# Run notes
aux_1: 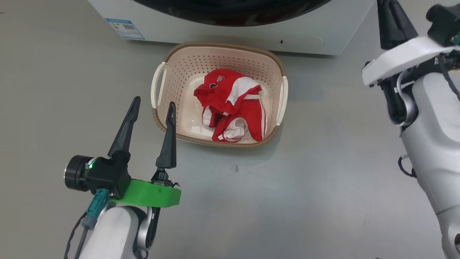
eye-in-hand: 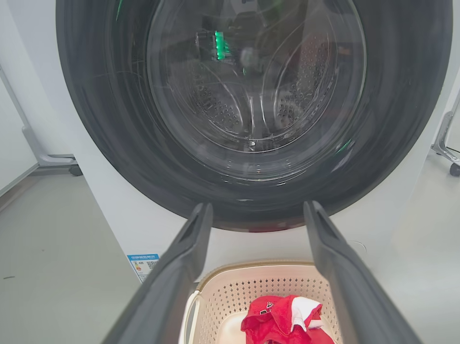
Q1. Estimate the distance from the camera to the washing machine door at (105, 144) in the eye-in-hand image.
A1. 33.6 centimeters

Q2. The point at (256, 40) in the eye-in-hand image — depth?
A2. 32.1 centimeters

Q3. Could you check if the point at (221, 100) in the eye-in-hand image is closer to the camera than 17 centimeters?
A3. no

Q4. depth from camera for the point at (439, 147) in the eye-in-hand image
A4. 92.8 centimeters

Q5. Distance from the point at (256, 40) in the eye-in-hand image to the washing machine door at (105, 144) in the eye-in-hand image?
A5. 24.9 centimeters

